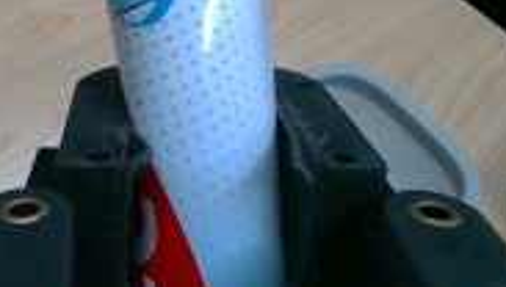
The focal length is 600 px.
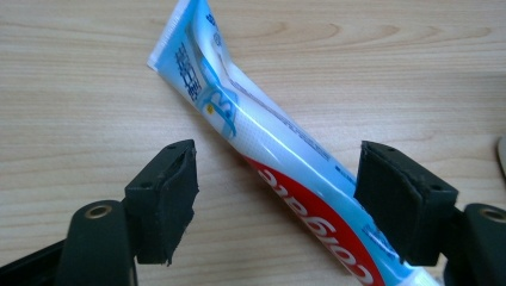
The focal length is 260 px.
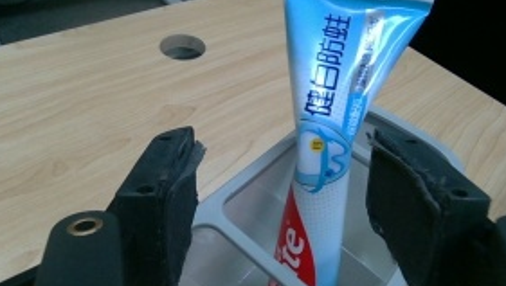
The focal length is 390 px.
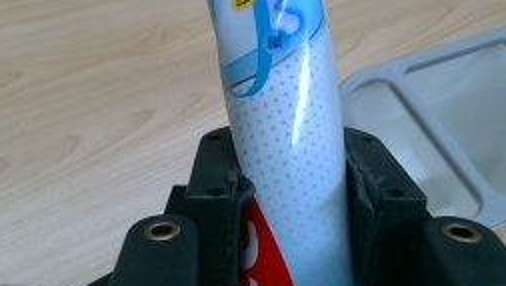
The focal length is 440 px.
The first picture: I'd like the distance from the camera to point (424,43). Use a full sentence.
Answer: Seen from the camera, point (424,43) lies at a depth of 465 millimeters.
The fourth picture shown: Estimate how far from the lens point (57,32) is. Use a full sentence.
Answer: Looking through the camera, point (57,32) is about 309 millimeters away.
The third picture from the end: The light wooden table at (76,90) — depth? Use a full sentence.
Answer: The distance from the camera to the light wooden table at (76,90) is 162 millimeters.
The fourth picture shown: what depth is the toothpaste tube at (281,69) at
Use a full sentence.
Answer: The range from the camera to the toothpaste tube at (281,69) is 83 millimeters.
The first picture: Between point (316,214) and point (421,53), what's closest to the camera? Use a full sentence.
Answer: Of point (316,214) and point (421,53), the lower depth value goes to point (316,214).
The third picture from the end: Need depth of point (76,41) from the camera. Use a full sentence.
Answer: The range from the camera to point (76,41) is 173 millimeters.
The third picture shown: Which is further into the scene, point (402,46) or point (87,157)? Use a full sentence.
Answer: As for point (402,46) and point (87,157), the farther away is point (87,157).
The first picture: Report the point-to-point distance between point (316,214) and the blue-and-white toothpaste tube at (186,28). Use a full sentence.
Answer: From point (316,214) to the blue-and-white toothpaste tube at (186,28) it is 30 millimeters.
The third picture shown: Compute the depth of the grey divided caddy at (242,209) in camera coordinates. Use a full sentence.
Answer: The image puts the grey divided caddy at (242,209) at a depth of 169 millimeters.
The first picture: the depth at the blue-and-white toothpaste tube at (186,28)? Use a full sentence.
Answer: From the look of it, the blue-and-white toothpaste tube at (186,28) is 83 millimeters from the camera.
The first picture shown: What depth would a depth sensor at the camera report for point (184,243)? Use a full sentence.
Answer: From the look of it, point (184,243) is 86 millimeters from the camera.
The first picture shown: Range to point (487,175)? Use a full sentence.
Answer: Point (487,175) sits 406 millimeters from the camera.
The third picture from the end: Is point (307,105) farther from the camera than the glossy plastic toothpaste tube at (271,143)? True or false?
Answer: True
